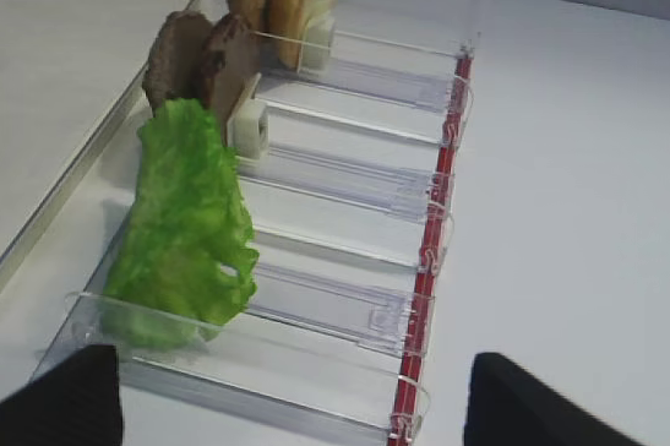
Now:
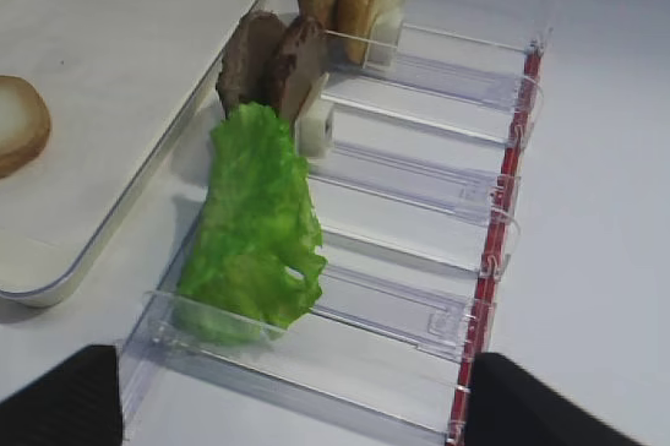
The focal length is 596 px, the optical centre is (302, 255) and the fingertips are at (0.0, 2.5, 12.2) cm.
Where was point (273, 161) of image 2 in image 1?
[200, 153]
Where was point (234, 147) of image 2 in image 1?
[161, 144]
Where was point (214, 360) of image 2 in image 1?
[147, 367]
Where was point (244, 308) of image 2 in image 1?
[175, 307]
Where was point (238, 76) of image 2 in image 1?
[165, 74]
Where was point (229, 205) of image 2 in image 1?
[157, 201]
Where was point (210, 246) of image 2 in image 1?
[136, 244]
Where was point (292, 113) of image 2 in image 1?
[223, 112]
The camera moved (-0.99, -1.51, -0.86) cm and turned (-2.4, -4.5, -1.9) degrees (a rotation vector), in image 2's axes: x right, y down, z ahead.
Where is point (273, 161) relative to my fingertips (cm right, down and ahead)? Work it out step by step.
Match in image 1: (200, 153)
Lens distortion: small
With the camera's turn undone = (200, 153) rotated by (2.4, 4.5, 1.9) degrees = (251, 126)
Parallax in y = 126 − 161 = -35 px
Pixels from centre = 126 − 255 = -129 px
Depth = (focal length × move down − pixels from centre × move ahead) ÷ parallax = (596 × (-1.51) − (-129) × (-0.86)) ÷ (-35) = (-899.96 − 110.94) ÷ (-35) = -1010.9 ÷ (-35) = 28.9 cm
Right of the camera = (x − centre x) × depth ÷ focal length = (273 − 302) × 28.9 ÷ 596 = -1.4 cm
Down from the camera = (y − centre y) × depth ÷ focal length = (161 − 255) × 28.9 ÷ 596 = -4.6 cm
From the fingertips = (right, down, depth) − fingertips = (-1.4, -4.6, 28.9) − (0.0, 2.5, 12.2) = (-1.4, -7.1, 16.7) cm
Would the fingertips close on that exact spot? no
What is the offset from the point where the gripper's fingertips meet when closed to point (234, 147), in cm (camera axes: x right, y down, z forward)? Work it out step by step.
Match in image 1: (161, 144)
Lens distortion: small
With the camera's turn undone = (161, 144) rotated by (2.4, 4.5, 1.9) degrees = (213, 116)
Parallax in y = 116 − 147 = -31 px
Pixels from centre = 116 − 255 = -139 px
Depth = (focal length × move down − pixels from centre × move ahead) ÷ parallax = (596 × (-1.51) − (-139) × (-0.86)) ÷ (-31) = (-899.96 − 119.54) ÷ (-31) = -1019.5 ÷ (-31) = 32.9 cm
Right of the camera = (x − centre x) × depth ÷ focal length = (234 − 302) × 32.9 ÷ 596 = -3.8 cm
Down from the camera = (y − centre y) × depth ÷ focal length = (147 − 255) × 32.9 ÷ 596 = -6.0 cm
From the fingertips = (right, down, depth) − fingertips = (-3.8, -6.0, 32.9) − (0.0, 2.5, 12.2) = (-3.8, -8.5, 20.7) cm
Would the fingertips close on that exact spot? no
